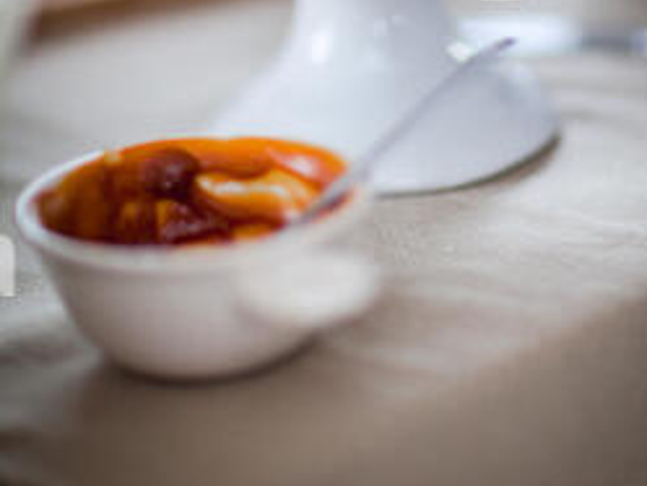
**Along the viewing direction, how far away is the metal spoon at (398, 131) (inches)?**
I'd estimate 26.8 in.

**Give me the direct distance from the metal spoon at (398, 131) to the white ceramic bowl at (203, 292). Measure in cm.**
Roughly 9.0 cm in a straight line.

